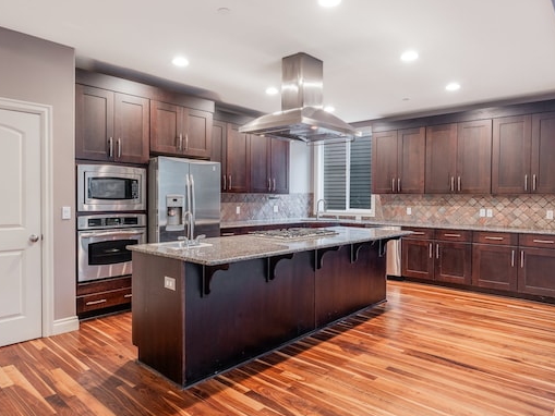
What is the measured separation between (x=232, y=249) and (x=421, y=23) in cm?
227

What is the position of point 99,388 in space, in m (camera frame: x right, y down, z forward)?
(-1.17, 1.19, 2.54)

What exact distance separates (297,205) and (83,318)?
448 cm

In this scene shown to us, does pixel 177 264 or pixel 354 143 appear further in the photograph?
pixel 354 143

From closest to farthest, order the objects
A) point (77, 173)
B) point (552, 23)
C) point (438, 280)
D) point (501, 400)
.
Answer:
point (501, 400), point (552, 23), point (77, 173), point (438, 280)

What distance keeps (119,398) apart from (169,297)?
26.4 inches

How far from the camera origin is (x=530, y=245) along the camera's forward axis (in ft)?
16.2

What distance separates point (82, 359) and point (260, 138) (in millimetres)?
4098

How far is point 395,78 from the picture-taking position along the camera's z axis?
4.51m

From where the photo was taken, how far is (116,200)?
4.06m

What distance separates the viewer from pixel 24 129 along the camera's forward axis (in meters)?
3.29

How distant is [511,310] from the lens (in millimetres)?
4555

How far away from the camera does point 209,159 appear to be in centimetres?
523

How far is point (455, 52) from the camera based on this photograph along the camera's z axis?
3693 mm

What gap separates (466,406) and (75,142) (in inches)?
152

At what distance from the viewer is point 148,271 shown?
2820 mm

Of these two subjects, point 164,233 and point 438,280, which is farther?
point 438,280

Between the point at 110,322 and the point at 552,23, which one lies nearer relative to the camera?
the point at 552,23

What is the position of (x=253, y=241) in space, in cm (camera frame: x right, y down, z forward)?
(-21, 28, 329)

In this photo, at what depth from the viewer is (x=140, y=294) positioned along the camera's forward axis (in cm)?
291

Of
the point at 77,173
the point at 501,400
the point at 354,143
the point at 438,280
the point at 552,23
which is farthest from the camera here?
the point at 354,143

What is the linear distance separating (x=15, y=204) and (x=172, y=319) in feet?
6.02

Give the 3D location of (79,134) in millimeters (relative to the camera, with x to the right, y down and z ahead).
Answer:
(-1968, -729, 3795)
